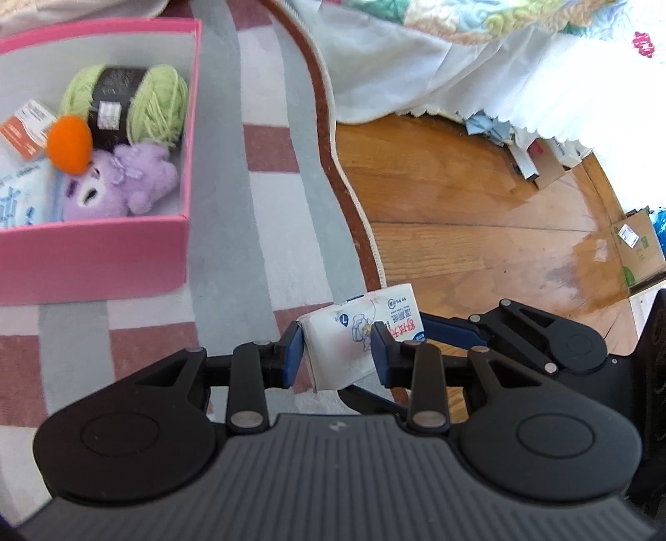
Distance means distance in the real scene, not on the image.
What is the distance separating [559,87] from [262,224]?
508 mm

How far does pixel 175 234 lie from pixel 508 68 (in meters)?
0.551

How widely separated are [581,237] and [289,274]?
0.994 metres

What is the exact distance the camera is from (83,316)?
168mm

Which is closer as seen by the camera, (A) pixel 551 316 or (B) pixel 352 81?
(A) pixel 551 316

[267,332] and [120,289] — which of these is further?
[267,332]

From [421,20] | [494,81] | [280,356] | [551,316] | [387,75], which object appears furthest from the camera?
[494,81]

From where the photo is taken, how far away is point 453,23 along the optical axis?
258mm

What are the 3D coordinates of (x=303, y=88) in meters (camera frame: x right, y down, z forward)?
(-0.037, -0.195, 0.321)

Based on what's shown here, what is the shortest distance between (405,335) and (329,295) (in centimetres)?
10.8

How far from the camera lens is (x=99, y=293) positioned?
0.543 ft

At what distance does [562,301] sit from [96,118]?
0.778m

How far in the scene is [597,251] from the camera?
87.5 cm

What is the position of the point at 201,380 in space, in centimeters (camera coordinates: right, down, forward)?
(-4.0, 3.7, 8.1)

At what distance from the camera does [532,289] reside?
0.465m

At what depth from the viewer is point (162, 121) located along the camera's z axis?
0.652ft

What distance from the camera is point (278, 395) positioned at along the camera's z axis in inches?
8.50

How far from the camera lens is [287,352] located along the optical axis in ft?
0.345

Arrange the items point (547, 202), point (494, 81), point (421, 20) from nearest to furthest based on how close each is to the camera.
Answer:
point (421, 20) → point (494, 81) → point (547, 202)

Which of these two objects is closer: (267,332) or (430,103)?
(267,332)

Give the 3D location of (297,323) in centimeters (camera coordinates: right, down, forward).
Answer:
(-1.8, 3.1, 14.3)

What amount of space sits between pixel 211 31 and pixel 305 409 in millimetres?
424

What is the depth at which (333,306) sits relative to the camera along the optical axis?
159 millimetres
